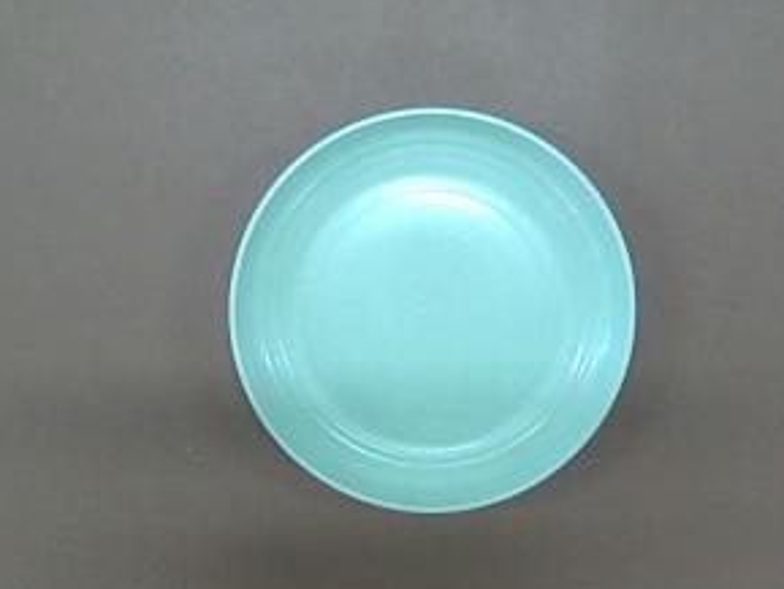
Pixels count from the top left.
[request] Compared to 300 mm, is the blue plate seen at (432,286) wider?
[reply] no
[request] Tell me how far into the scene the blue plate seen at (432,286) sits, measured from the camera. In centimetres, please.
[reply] 52.9 cm
